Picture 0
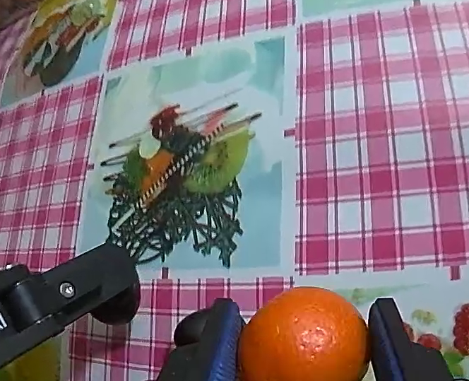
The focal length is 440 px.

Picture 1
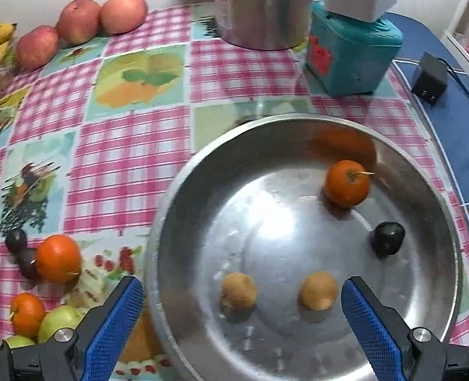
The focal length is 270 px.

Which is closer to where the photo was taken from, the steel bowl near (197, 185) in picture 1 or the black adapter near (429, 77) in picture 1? the steel bowl
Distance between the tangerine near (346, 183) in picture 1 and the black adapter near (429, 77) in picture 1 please 20.3 cm
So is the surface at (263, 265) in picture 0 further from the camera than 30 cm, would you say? nope
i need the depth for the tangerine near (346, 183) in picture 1 18.5 cm
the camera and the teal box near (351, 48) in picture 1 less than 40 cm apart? yep
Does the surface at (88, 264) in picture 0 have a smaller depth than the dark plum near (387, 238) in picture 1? yep
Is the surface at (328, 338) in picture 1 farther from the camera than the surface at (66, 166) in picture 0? nope
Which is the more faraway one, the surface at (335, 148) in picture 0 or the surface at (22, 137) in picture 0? the surface at (22, 137) in picture 0
